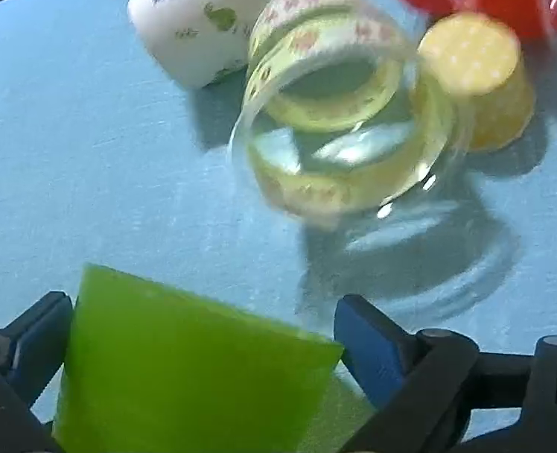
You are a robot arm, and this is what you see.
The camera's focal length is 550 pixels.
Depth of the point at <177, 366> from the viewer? 10.8 centimetres
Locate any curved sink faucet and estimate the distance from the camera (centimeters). curved sink faucet not found
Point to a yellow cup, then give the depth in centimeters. <480, 77>, 16.8 centimetres
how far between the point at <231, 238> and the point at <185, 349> 10.1 centimetres
